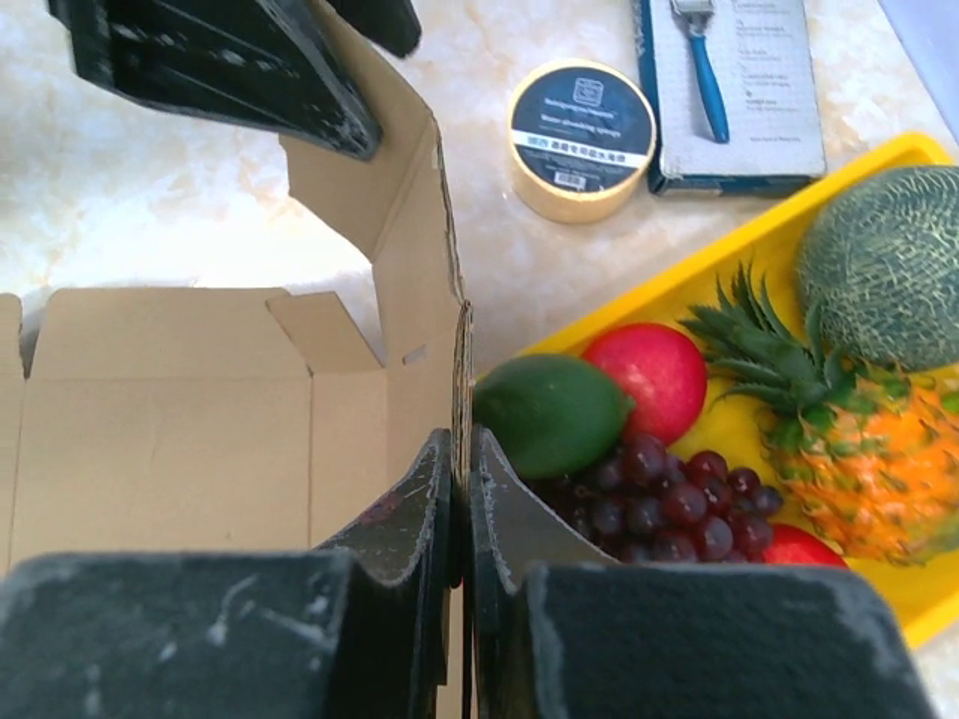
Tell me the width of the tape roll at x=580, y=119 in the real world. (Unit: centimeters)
9.8 cm
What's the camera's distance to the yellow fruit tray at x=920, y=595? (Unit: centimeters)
32.7 cm
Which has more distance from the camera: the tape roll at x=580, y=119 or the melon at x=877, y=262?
the tape roll
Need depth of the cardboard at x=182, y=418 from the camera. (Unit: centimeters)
36.6 cm
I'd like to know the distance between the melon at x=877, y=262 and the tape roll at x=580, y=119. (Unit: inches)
7.9 in
